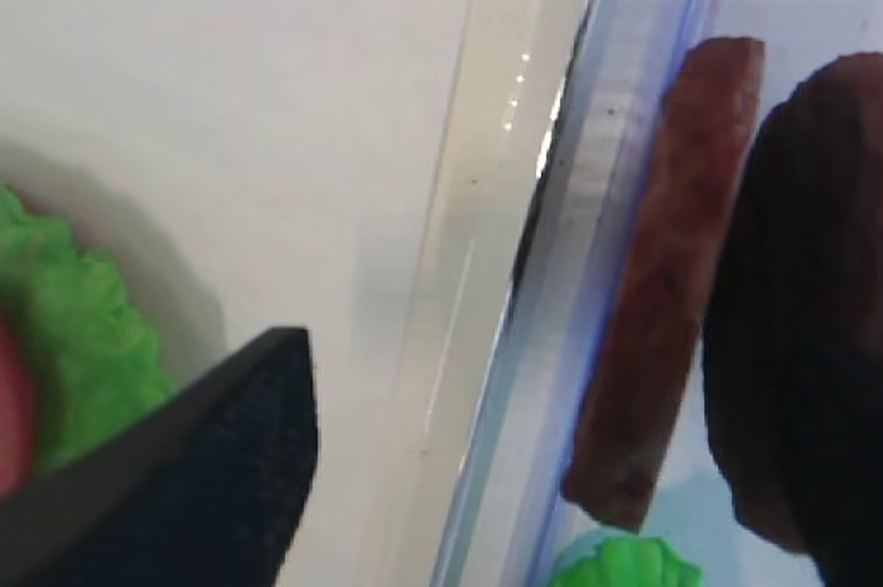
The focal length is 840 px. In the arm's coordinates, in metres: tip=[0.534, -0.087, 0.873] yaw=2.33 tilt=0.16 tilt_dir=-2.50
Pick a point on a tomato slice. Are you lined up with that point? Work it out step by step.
Tomato slice: at (18, 399)
Where the gripper would land: (540, 230)
Offset right in the picture ≈ -0.112 m
Offset up in the picture ≈ -0.029 m
Picture right, in the arm's axes = (cos(yaw), sin(yaw)) = (cos(2.33), sin(2.33)) = (-0.688, 0.725)
Picture up, in the arm's axes = (-sin(yaw), cos(yaw)) = (-0.725, -0.688)
Move = offset right × picture right + offset up × picture up = -0.112 × (-0.688, 0.725) + (-0.029) × (-0.725, -0.688) = (0.098, -0.061) m
Goal = tip + move = (0.534, -0.087) + (0.098, -0.061) = (0.632, -0.148) m
Length of the move = √(0.098² + (-0.061)²) = 0.115 m
Lined up (within 0.02 m)? 0.115 ≥ 0.02, so no
